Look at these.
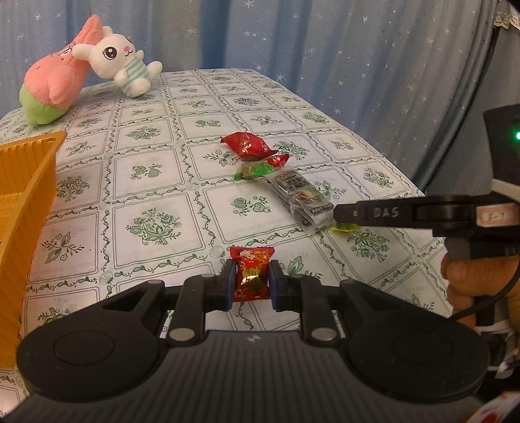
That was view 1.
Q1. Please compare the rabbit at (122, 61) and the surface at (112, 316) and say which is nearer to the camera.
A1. surface at (112, 316)

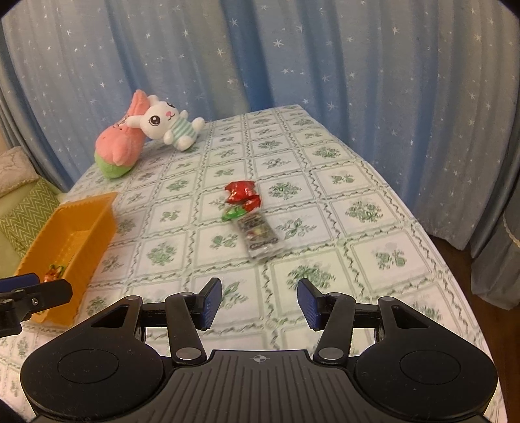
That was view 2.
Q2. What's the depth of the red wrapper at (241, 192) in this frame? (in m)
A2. 0.373

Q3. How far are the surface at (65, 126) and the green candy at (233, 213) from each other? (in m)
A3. 1.263

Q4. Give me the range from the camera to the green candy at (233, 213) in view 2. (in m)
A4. 0.343

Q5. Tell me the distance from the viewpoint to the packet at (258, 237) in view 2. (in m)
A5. 0.304

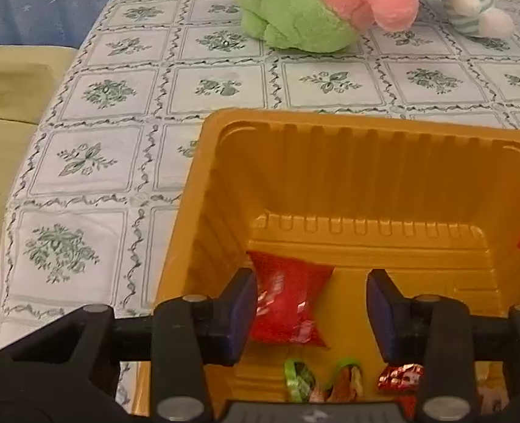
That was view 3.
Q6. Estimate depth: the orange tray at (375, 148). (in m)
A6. 0.263

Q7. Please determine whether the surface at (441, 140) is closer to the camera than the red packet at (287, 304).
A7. No

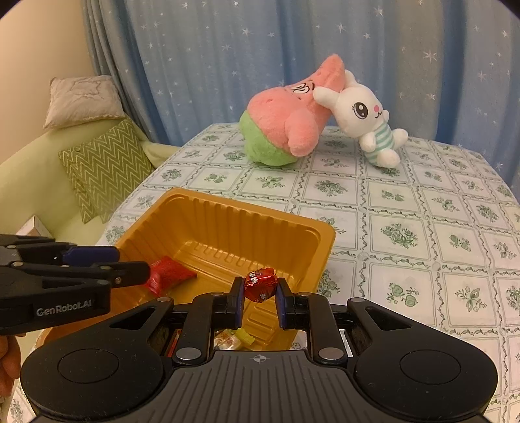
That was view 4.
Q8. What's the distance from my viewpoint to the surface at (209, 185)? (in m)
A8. 0.416

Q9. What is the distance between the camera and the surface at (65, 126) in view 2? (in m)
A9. 0.909

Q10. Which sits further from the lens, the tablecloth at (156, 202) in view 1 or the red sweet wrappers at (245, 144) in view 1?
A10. red sweet wrappers

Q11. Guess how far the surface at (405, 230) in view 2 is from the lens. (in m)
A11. 0.284

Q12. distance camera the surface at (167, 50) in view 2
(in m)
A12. 0.654

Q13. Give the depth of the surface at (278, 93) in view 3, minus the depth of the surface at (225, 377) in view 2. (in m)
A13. 0.335

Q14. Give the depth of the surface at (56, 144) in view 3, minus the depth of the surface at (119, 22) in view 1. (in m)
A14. -0.145

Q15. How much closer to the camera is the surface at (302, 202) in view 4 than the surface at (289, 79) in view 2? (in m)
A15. 0.350

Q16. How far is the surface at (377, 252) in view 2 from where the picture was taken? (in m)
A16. 0.274

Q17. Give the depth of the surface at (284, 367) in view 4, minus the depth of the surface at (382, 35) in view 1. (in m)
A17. -0.539

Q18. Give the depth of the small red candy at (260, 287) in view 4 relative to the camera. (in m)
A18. 0.131

